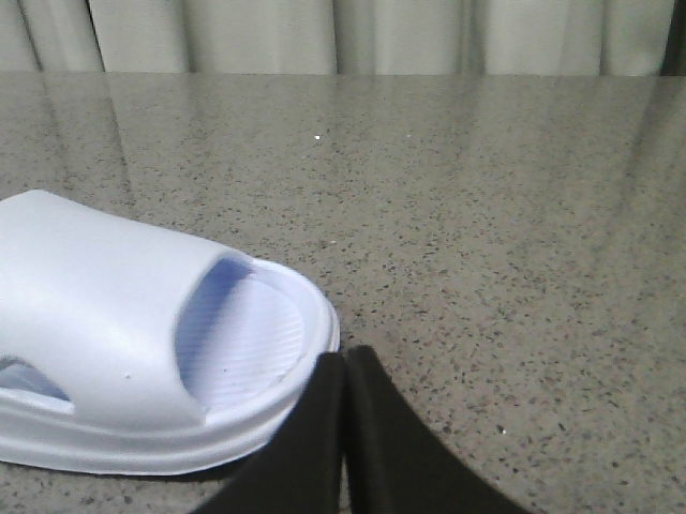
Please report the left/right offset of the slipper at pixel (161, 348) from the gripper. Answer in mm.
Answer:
54 mm left.
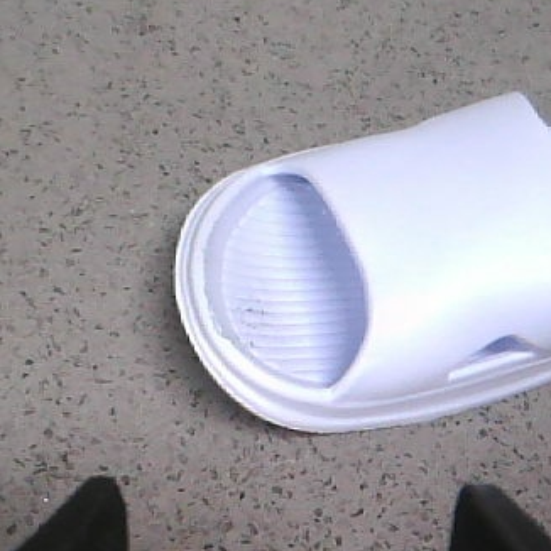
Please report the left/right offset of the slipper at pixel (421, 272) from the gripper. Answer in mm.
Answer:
37 mm right.
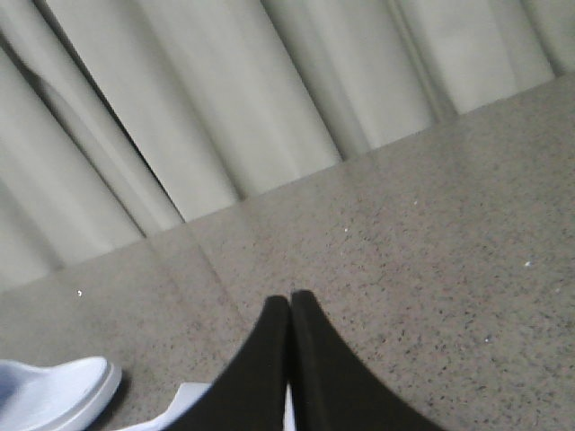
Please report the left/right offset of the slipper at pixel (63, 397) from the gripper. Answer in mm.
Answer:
181 mm left.
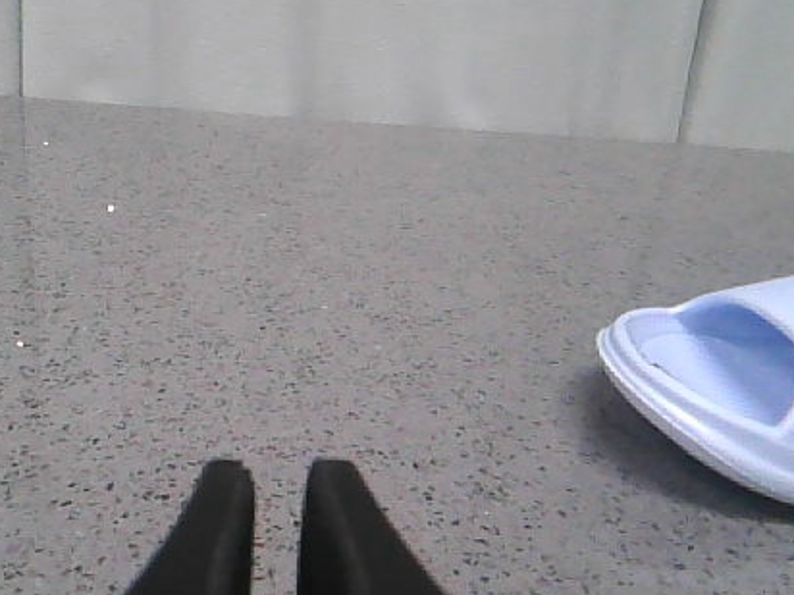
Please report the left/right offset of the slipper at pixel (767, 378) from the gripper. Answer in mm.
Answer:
149 mm right.
